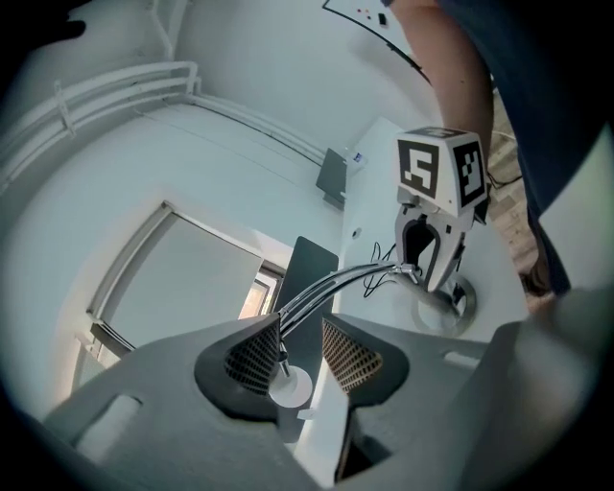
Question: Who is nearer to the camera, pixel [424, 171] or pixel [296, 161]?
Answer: pixel [424, 171]

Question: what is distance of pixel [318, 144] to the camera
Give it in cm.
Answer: 133.2

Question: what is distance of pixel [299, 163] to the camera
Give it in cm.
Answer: 117.4

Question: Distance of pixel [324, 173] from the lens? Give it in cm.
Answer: 103.3

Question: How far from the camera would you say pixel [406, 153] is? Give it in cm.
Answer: 11.6

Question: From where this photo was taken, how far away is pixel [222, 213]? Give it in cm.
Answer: 62.5

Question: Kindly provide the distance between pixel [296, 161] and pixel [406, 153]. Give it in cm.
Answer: 123.6

